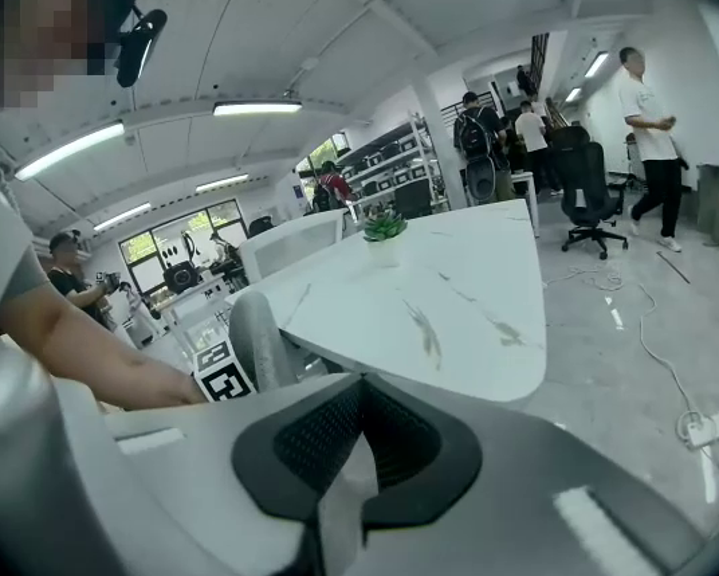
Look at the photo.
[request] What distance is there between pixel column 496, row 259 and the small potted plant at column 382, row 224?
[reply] 16.5 centimeters
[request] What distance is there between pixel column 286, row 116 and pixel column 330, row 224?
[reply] 353.9 centimeters
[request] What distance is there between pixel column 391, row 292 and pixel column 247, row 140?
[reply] 449.9 centimeters
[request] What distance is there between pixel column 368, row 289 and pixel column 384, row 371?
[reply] 14.9 centimeters
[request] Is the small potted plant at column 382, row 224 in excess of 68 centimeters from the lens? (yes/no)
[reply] no
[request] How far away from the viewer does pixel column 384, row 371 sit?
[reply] 12.8 centimeters
